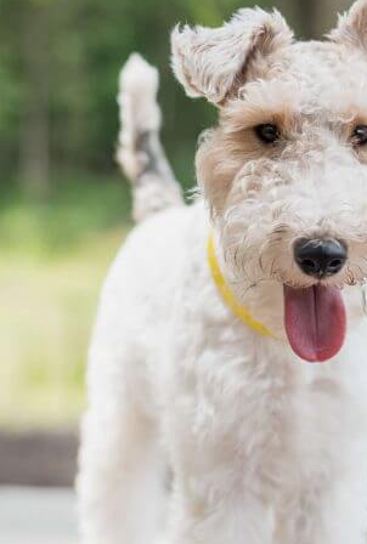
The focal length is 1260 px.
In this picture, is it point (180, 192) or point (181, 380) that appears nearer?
point (181, 380)

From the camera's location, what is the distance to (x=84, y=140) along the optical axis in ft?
86.3

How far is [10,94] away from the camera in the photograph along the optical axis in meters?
24.8

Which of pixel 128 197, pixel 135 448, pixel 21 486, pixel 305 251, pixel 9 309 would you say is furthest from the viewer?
pixel 128 197

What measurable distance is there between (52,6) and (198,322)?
2511cm

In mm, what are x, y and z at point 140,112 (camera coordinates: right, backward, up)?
(-96, -2873, 359)

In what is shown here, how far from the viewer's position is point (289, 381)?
2054 millimetres

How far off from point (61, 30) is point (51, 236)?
629 centimetres

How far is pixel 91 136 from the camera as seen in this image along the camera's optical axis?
26.3 meters

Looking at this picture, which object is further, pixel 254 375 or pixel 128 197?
pixel 128 197

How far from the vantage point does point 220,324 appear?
2085mm

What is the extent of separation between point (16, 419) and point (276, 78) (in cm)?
735

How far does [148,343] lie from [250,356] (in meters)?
0.40

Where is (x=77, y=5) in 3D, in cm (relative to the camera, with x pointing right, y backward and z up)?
(-218, -2662, 551)

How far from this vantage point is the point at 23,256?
21.1 m

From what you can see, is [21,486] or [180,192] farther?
[21,486]

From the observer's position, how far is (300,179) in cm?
180

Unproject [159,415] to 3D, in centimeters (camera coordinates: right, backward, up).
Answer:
(-5, -245, -28)

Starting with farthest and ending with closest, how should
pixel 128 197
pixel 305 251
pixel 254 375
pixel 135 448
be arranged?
1. pixel 128 197
2. pixel 135 448
3. pixel 254 375
4. pixel 305 251

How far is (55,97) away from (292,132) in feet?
80.3

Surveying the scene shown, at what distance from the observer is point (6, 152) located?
87.5ft

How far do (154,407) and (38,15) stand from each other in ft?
81.0

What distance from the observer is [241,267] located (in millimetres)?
1846
